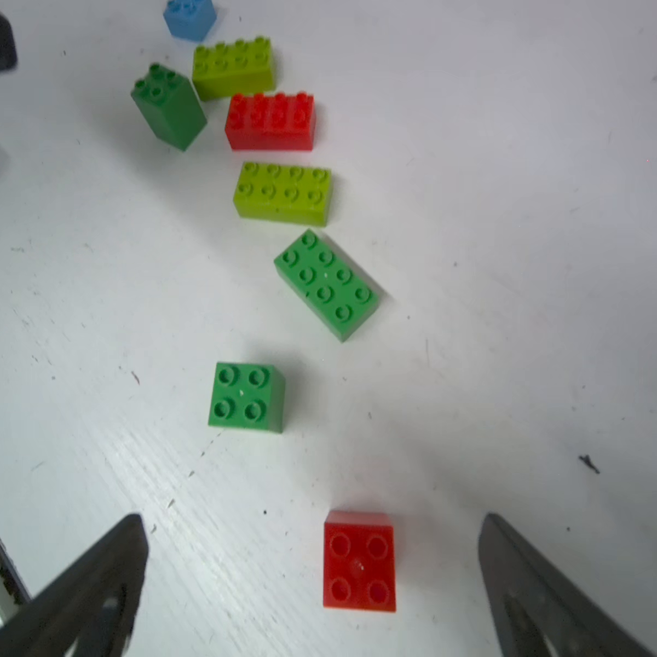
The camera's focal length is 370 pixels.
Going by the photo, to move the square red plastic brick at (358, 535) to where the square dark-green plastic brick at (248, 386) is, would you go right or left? Left.
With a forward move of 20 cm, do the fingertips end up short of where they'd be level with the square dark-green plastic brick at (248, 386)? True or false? False.
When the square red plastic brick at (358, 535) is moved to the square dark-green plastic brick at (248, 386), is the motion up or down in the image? Up.
